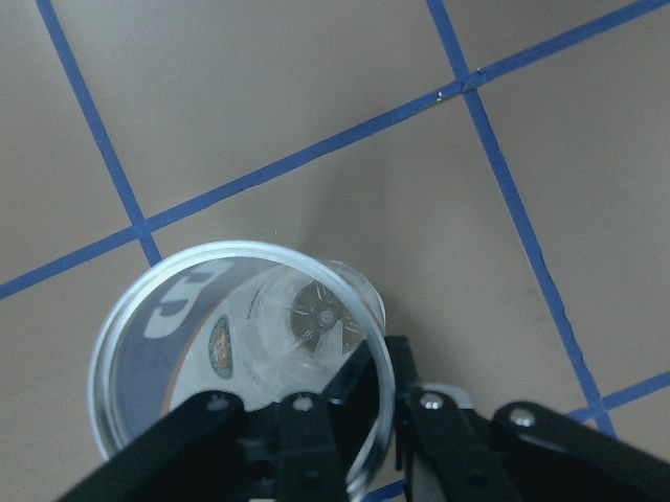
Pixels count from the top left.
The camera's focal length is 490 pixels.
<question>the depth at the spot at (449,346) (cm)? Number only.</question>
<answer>33.6</answer>
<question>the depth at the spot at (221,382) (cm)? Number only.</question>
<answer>21.2</answer>
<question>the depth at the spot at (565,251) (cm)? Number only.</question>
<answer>33.0</answer>
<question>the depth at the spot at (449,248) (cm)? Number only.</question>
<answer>33.3</answer>
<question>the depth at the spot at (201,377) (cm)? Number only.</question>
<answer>20.5</answer>
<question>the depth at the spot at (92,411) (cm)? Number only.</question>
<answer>16.1</answer>
